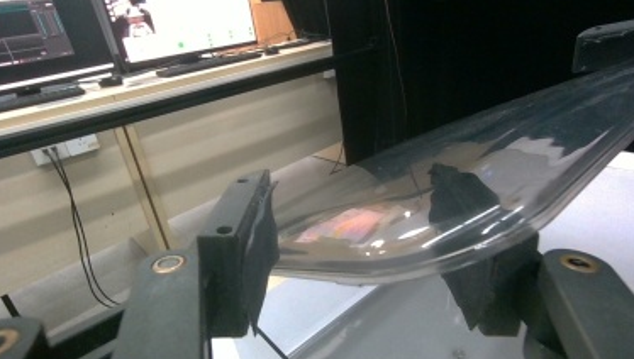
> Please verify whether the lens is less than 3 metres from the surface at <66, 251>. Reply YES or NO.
YES
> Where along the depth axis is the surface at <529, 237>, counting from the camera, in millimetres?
about 77 millimetres
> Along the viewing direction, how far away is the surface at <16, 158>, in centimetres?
about 103.4 centimetres
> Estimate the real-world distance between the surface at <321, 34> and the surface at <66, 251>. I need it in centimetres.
about 147.3 centimetres
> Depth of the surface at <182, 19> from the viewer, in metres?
about 1.521 metres
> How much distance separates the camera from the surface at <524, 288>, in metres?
about 0.076 metres
